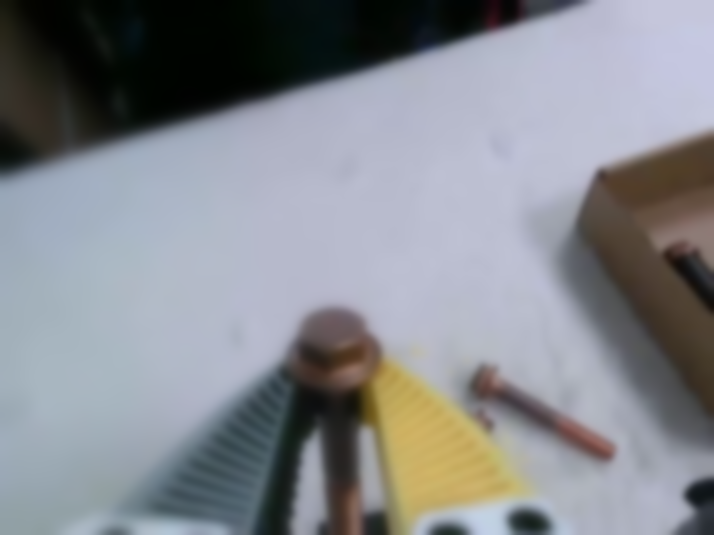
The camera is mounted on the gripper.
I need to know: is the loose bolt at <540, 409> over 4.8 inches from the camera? Yes
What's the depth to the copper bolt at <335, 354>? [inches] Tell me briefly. Approximately 4.4 inches.
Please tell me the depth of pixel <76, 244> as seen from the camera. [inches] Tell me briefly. Approximately 15.1 inches.
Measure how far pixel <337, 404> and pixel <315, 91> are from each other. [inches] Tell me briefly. About 14.9 inches, straight-line.
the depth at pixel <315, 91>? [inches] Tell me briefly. Its depth is about 17.4 inches.
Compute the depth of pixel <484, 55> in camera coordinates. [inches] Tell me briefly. 17.2 inches or so.
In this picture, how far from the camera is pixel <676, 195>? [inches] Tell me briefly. Maybe 12.8 inches.
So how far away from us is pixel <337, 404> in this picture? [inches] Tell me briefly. It's roughly 4.5 inches from the lens.
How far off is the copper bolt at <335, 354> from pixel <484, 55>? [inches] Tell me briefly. Looks like 15.8 inches.
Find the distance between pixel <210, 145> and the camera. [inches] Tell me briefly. The camera is 16.5 inches from pixel <210, 145>.
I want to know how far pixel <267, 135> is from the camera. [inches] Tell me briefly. 16.5 inches or so.
